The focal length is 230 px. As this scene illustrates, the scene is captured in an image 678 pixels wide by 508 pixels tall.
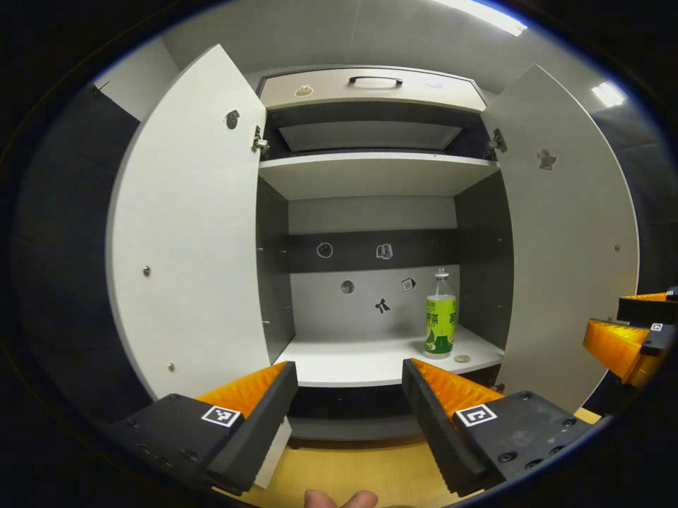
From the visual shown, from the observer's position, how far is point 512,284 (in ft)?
1.135

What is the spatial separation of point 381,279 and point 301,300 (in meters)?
0.237

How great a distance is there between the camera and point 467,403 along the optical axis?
0.237 ft

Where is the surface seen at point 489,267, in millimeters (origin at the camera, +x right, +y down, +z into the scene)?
(349, 34, 442)

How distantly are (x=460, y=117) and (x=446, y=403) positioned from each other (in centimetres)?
58.0

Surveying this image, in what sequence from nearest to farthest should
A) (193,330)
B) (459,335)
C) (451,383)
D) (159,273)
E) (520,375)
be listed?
1. (451,383)
2. (159,273)
3. (193,330)
4. (520,375)
5. (459,335)

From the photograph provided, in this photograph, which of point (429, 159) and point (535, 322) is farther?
point (429, 159)

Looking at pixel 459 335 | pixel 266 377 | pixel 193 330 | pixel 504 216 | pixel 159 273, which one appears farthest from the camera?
pixel 459 335

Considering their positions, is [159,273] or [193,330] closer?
[159,273]

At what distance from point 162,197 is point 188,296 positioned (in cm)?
11.2

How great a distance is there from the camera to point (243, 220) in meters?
0.321

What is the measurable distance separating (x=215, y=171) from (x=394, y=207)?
49.7cm

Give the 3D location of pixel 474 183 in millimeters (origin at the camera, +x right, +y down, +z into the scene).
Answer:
(338, -205, 466)

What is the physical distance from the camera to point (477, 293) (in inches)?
19.37

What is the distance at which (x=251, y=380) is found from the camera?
11.3 centimetres

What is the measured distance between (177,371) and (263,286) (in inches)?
11.40

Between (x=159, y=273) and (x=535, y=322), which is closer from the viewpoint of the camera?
(x=159, y=273)

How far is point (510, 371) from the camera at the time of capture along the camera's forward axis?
0.945ft

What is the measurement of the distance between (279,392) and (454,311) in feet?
1.279

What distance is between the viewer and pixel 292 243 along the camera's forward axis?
2.066ft

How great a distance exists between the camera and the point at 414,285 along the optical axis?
2.003ft

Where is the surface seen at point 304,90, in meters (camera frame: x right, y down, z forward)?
(-0.079, -0.392, 0.353)

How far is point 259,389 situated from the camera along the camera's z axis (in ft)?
0.345
